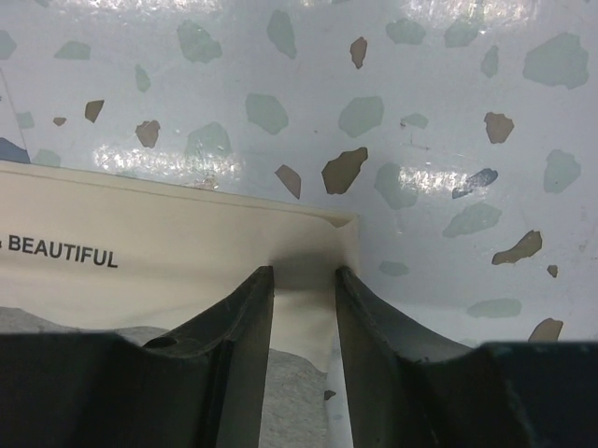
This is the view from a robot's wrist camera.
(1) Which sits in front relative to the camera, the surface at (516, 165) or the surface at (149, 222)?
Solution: surface at (516, 165)
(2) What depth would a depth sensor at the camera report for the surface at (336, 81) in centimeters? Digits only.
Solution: 11.8
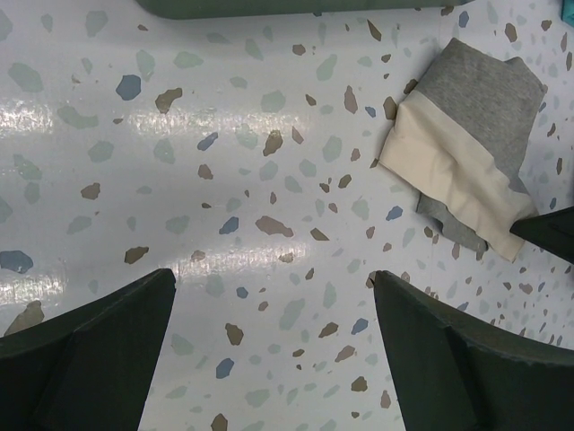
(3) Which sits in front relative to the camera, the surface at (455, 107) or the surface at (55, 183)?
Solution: surface at (55, 183)
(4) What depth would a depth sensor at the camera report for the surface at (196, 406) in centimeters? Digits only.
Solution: 24.5
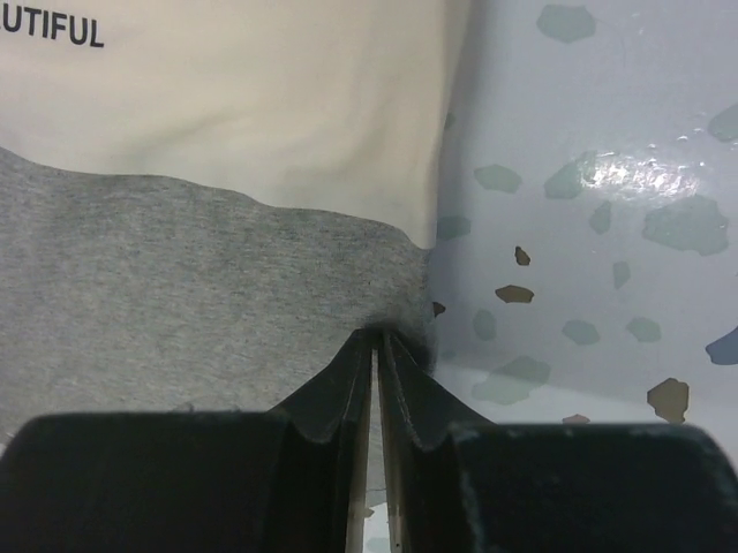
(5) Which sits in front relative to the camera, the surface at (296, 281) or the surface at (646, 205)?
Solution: surface at (646, 205)
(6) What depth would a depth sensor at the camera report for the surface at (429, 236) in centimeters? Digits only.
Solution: 12.7
